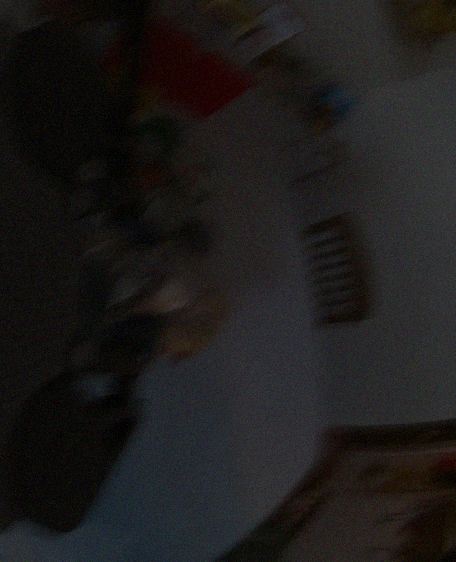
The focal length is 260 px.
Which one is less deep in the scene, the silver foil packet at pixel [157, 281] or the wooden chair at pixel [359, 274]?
I'd say the silver foil packet.
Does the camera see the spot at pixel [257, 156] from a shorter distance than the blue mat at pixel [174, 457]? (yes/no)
No
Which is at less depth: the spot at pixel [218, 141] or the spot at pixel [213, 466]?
The spot at pixel [213, 466] is closer to the camera.
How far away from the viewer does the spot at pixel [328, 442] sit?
It's roughly 201.7 cm from the lens.
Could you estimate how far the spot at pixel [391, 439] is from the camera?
Somewhere near 194.2 cm.
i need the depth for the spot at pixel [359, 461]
195.7 cm, roughly.
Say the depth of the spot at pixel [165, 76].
Maybe 28.7 cm.
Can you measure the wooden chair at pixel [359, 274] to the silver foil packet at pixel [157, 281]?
My estimate is 100.4 cm.
